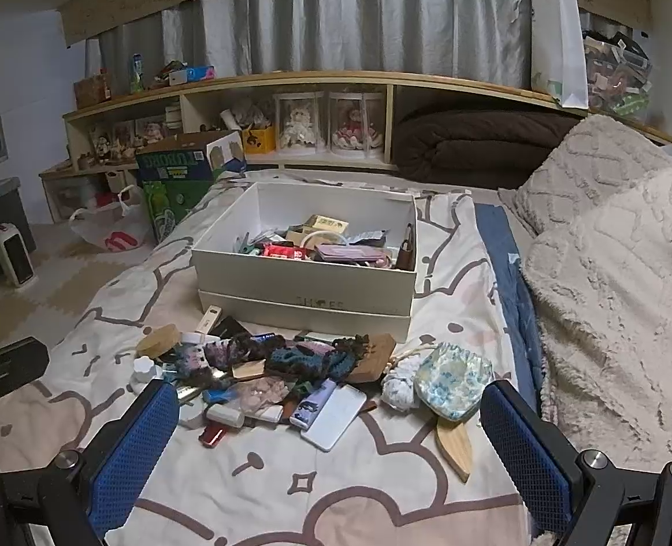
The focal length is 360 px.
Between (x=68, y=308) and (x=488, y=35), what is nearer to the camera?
(x=68, y=308)

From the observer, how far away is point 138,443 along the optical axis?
7.6 centimetres

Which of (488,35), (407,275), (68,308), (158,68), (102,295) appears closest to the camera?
(407,275)

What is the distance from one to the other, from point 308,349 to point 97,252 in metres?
1.148

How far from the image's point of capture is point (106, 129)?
4.137 feet

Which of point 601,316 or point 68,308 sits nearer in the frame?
point 601,316

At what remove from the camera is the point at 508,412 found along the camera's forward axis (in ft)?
0.282

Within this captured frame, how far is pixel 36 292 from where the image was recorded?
3.009 feet

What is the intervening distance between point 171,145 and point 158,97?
0.923 ft

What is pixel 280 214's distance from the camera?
2.292 feet

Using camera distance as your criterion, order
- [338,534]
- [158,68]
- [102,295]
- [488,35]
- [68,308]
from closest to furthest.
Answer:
[338,534] < [102,295] < [68,308] < [488,35] < [158,68]

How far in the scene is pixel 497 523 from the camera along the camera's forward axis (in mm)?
248

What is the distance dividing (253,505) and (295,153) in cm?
105.7

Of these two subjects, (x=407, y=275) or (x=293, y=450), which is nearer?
(x=293, y=450)

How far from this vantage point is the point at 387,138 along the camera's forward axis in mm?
991

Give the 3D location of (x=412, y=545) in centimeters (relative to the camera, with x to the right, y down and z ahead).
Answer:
(7.0, 24.6, 24.8)

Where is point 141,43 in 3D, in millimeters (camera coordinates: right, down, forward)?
(-869, -1041, 1179)

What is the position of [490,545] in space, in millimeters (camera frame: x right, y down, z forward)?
(143, 248, 231)

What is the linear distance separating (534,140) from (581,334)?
681 mm

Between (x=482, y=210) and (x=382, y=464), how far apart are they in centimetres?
66.5

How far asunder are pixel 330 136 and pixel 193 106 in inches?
19.65

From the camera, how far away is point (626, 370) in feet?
0.865

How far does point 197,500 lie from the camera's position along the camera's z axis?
279 millimetres
